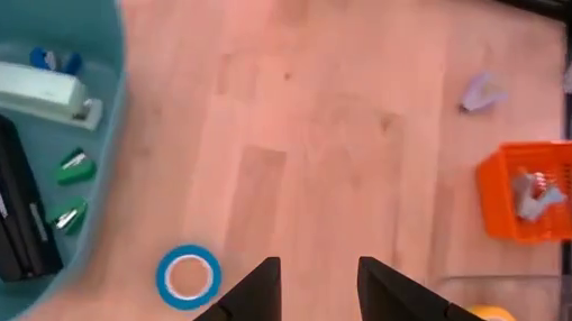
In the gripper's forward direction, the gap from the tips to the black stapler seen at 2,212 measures 20.0 centimeters.
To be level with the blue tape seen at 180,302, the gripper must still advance 19.4 centimeters.
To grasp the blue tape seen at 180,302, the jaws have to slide left.
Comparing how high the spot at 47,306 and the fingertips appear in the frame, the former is lower.
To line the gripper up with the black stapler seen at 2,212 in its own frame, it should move 26.0 centimeters to the left and 5.9 centimeters down.
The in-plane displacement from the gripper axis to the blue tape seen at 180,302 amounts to 10.8 centimeters to the left and 14.7 centimeters down.
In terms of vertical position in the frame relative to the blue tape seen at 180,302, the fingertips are further up.
